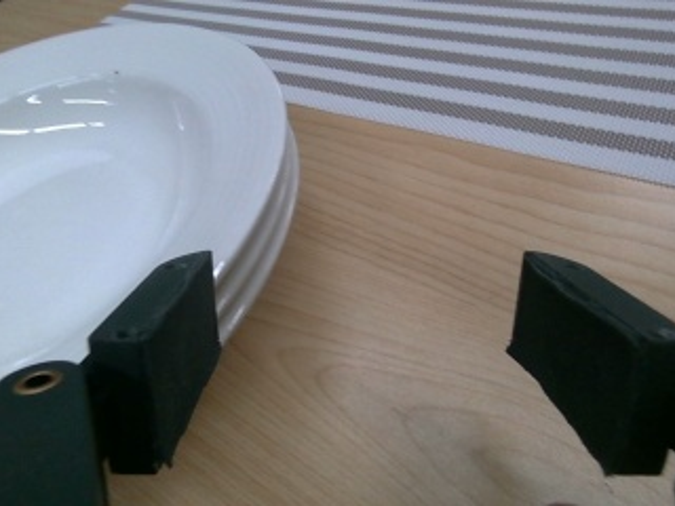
Operator: What's the depth to the spot at column 24, row 140?
Robot: around 0.203 metres
Operator: Judging from the image, how far is the spot at column 433, row 323 from the spot at column 24, row 140?
Robot: around 0.195 metres
Operator: i need the depth for the spot at column 271, row 296
Robot: around 0.169 metres
Operator: Which one's further back, the spot at column 610, row 334 or the spot at column 309, row 74?
Robot: the spot at column 309, row 74
Operator: Checking: how far is the spot at column 433, row 323 from my camera right now?
Robot: around 0.152 metres
Operator: Estimate the camera's range to the spot at column 490, row 473.
Robot: around 0.121 metres
Operator: How far does the camera sit from the spot at column 188, row 485?
Robot: around 0.130 metres
